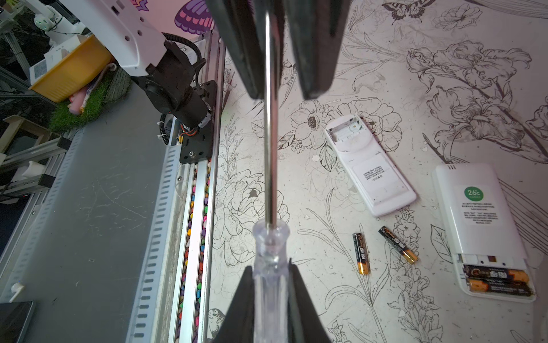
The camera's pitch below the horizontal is 61°.
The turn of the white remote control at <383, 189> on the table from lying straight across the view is 71°.
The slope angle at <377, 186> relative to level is 3°.
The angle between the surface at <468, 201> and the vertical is 88°.
